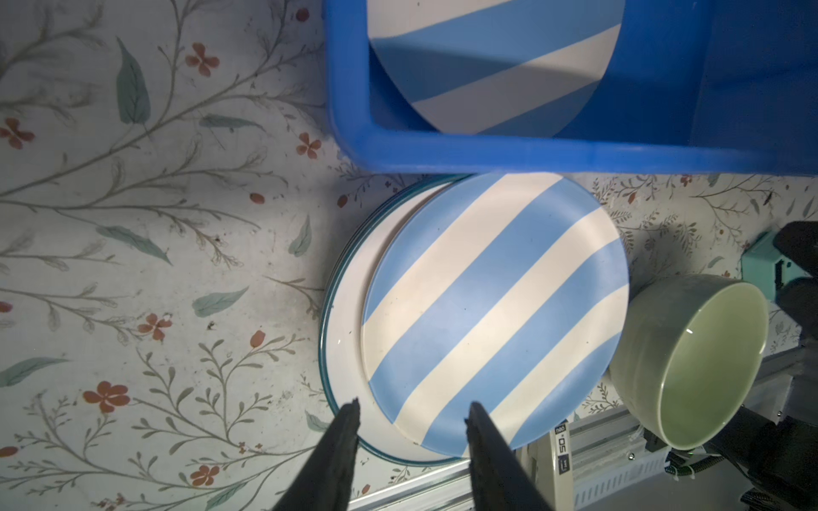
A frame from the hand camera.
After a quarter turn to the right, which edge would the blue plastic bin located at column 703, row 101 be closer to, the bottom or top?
bottom
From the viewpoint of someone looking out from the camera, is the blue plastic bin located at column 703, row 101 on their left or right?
right
